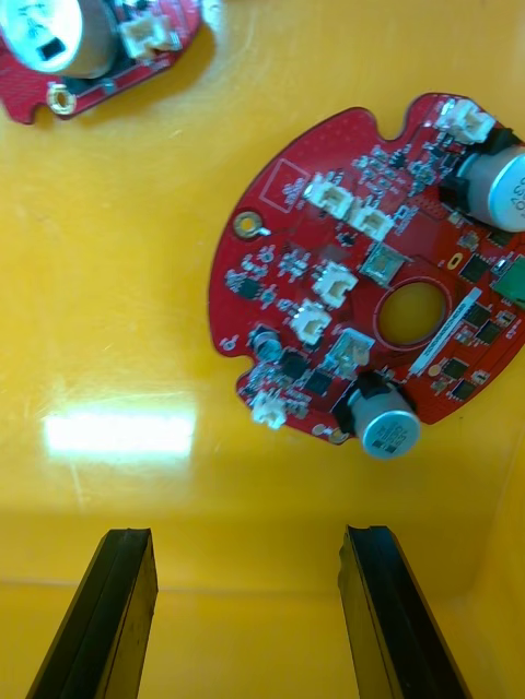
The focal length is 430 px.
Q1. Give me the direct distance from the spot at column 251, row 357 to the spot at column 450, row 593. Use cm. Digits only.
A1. 13.1

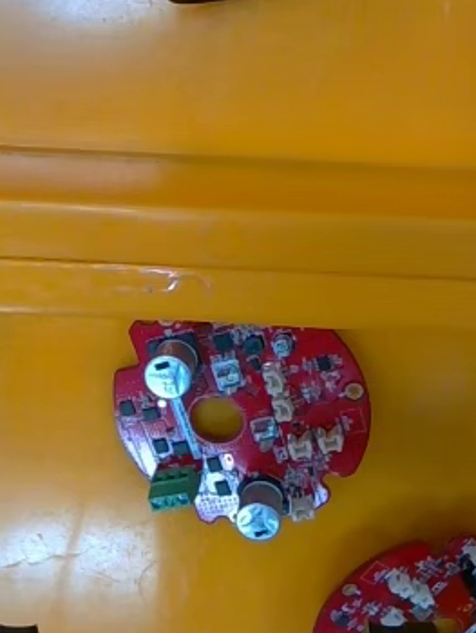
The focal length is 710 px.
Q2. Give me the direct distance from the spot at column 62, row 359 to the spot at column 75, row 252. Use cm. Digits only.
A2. 8.6

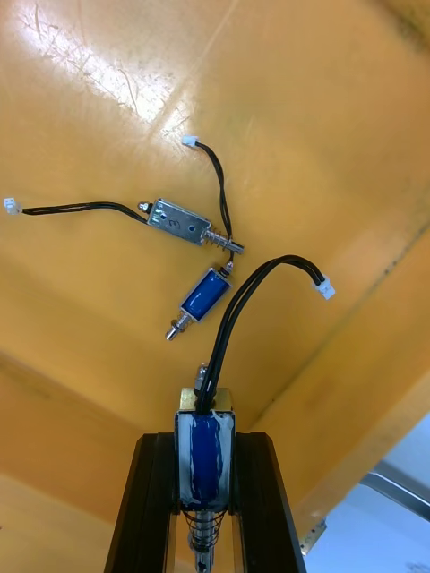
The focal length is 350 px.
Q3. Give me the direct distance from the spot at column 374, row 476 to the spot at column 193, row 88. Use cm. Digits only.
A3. 27.6

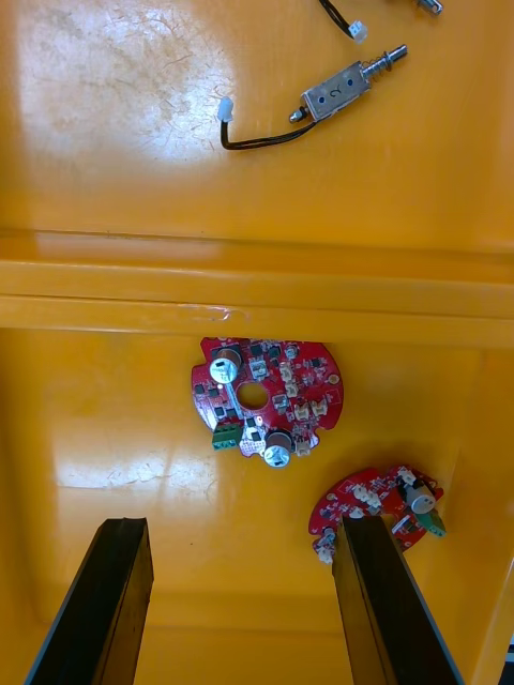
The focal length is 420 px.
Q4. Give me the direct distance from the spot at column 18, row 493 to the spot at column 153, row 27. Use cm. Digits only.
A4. 29.8

